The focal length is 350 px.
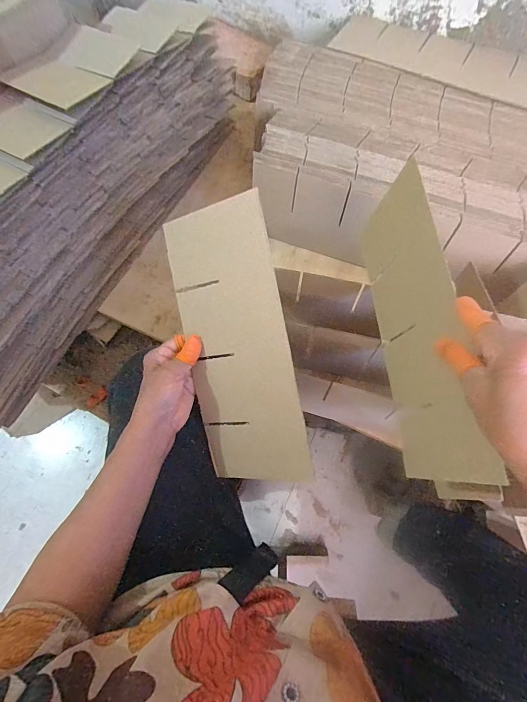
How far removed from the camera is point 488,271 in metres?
0.527

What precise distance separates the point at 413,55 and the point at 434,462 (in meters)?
0.726

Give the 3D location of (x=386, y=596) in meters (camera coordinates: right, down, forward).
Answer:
(0.256, 0.511, 0.721)

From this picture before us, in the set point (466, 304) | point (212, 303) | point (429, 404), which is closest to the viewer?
point (466, 304)

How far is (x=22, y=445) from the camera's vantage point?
0.849m

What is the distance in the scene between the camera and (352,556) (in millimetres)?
760

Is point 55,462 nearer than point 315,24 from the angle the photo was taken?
No

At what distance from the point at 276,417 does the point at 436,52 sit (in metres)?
0.733

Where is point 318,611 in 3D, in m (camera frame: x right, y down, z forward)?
(0.050, 0.237, 0.314)

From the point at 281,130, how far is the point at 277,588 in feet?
2.085

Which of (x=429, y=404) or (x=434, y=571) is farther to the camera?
(x=434, y=571)

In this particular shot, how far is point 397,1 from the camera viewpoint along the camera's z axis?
2.152ft

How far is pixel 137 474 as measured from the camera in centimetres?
37.1

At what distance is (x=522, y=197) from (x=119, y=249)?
2.065 ft

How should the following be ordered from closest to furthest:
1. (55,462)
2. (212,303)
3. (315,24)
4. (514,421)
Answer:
1. (514,421)
2. (212,303)
3. (315,24)
4. (55,462)

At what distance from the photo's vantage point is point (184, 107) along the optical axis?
582 mm

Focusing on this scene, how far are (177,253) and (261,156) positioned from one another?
24.5 centimetres

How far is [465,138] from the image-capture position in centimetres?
56.6

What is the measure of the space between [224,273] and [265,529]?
2.040ft

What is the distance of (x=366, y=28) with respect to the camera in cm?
68.1

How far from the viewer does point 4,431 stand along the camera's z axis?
824 mm

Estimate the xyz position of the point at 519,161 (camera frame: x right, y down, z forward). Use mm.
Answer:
(398, -294, 544)

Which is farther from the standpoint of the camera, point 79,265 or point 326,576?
point 326,576
